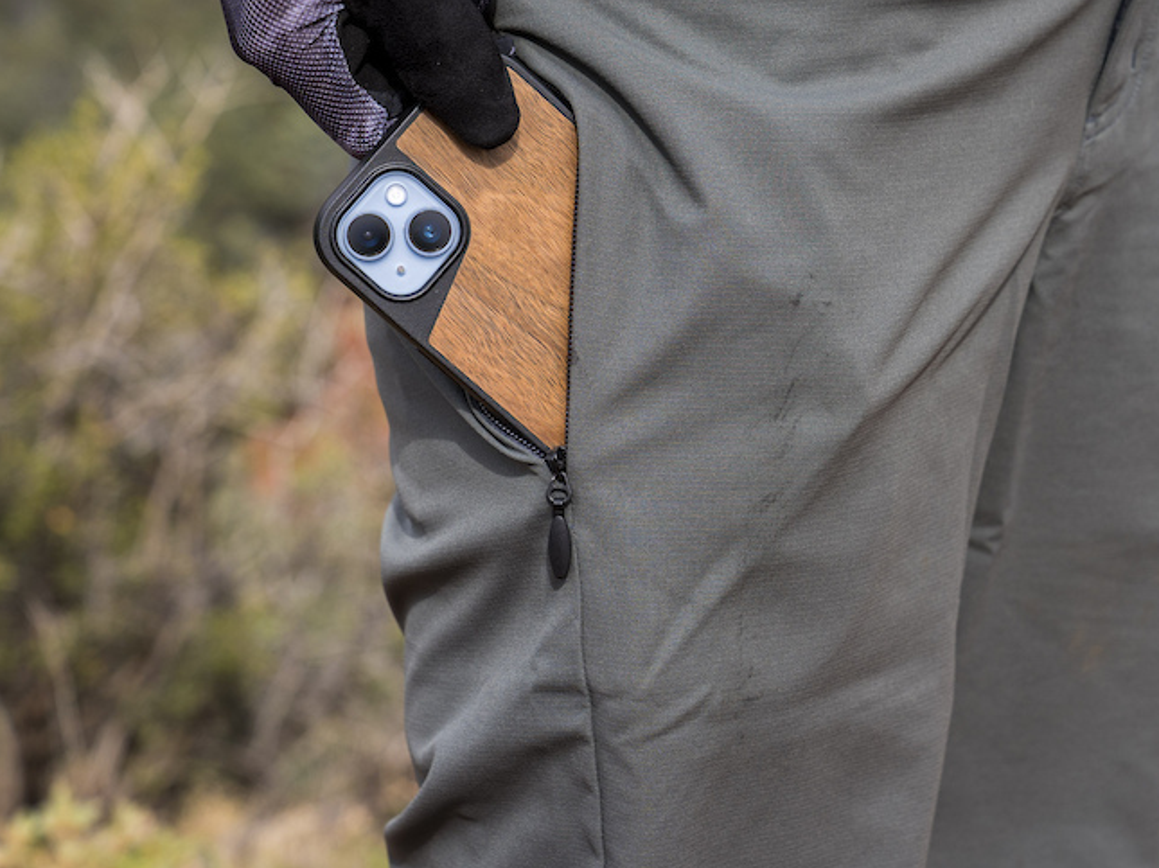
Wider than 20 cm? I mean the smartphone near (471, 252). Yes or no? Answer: No.
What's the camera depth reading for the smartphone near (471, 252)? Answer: 54.2 cm.
